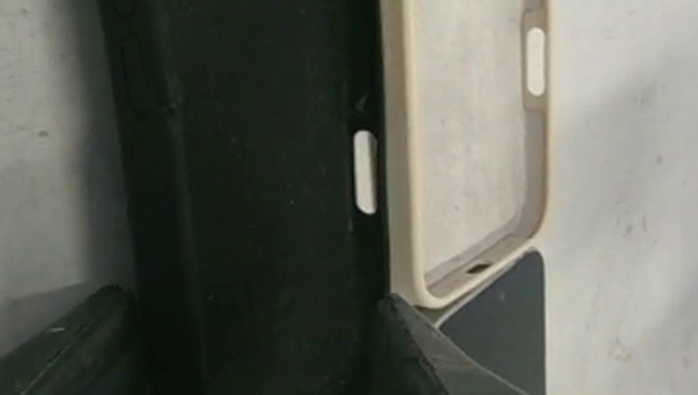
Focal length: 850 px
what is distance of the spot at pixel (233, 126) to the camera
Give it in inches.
6
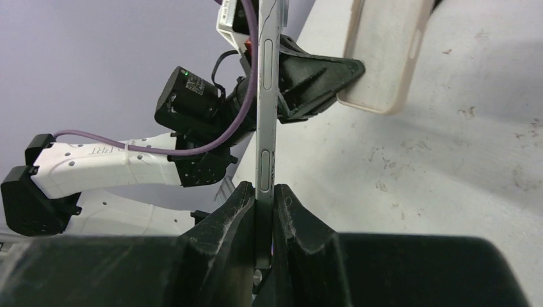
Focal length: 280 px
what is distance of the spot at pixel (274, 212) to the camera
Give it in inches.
5
